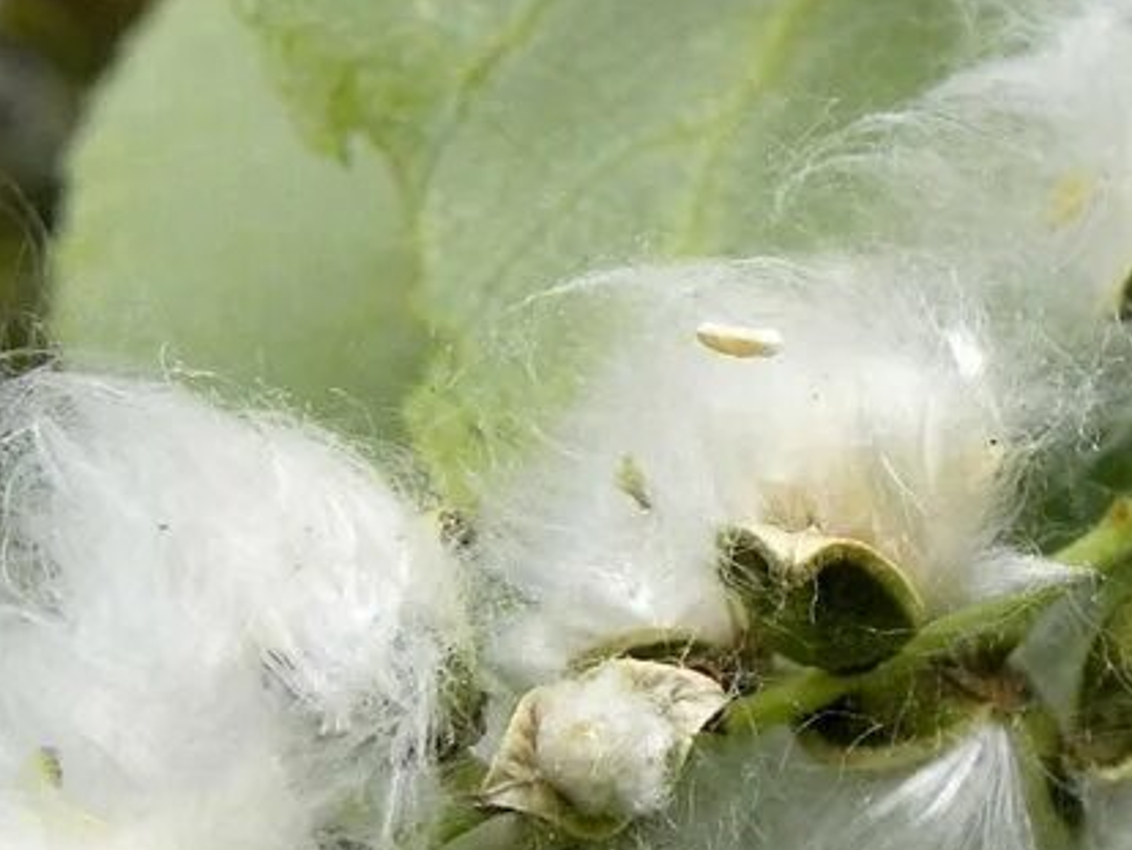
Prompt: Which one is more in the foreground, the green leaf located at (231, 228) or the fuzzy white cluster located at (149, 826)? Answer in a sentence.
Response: That's the fuzzy white cluster.

